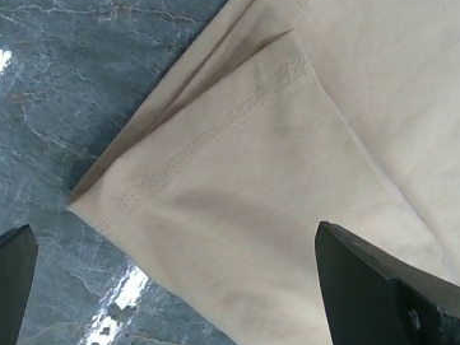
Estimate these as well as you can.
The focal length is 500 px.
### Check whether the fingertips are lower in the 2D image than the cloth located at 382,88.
Yes.

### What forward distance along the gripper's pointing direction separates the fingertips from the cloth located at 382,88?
11.3 centimetres.

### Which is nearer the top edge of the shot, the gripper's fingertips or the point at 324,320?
The gripper's fingertips.

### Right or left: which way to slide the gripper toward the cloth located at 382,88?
Right.

